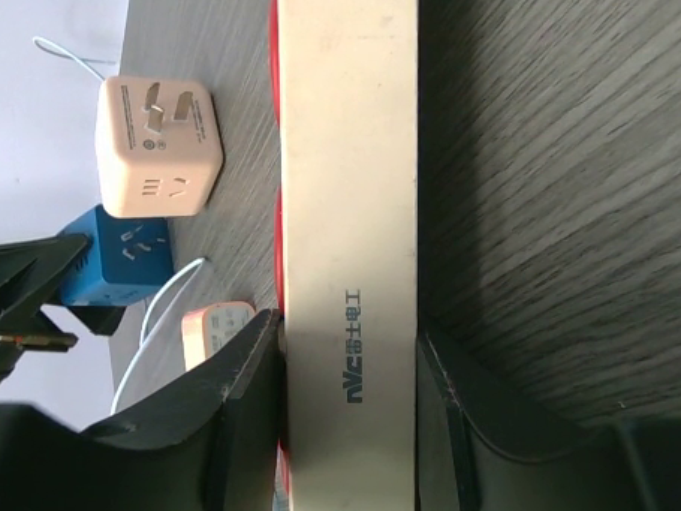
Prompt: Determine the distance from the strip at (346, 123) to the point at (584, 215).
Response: ~5.0 cm

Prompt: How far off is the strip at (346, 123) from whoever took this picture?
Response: About 11.8 cm from the camera.

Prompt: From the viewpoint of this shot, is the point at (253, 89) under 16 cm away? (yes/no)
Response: No

